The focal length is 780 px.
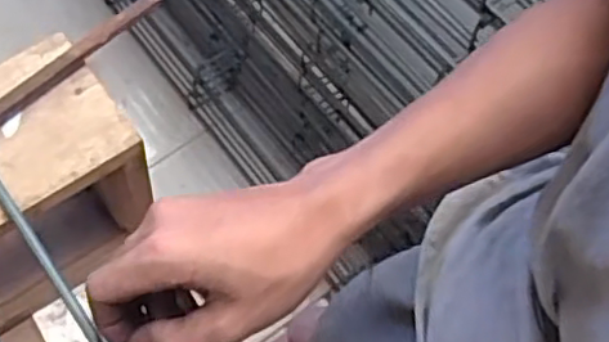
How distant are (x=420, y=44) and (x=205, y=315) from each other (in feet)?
3.617

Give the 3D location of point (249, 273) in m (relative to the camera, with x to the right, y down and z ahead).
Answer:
(-0.027, 0.048, 0.373)

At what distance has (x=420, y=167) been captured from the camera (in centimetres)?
40.5

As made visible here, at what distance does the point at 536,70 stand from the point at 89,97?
263 mm

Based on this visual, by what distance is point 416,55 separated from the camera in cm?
147.6

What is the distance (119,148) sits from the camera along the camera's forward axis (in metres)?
0.468

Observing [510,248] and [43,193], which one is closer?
[43,193]

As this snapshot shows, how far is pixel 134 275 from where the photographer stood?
14.54 inches

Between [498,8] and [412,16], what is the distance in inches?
16.11

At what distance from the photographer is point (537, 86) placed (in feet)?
1.394

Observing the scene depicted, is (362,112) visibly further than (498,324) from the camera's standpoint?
Yes

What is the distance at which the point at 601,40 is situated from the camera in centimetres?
42.4

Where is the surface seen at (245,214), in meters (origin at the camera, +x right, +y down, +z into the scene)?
(-0.029, 0.021, 0.379)

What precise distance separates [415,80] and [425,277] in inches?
37.16

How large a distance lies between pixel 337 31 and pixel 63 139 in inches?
38.96

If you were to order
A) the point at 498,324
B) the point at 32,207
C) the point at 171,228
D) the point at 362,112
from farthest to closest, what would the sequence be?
the point at 362,112 → the point at 498,324 → the point at 32,207 → the point at 171,228

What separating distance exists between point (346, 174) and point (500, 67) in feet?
0.341

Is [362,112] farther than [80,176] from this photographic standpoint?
Yes

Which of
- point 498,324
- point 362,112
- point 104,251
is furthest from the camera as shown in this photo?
point 362,112

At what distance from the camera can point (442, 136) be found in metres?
0.410

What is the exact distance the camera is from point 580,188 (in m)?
0.370

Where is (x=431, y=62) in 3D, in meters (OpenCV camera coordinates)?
(0.228, -0.198, 1.455)

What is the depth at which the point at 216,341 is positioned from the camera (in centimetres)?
38.3
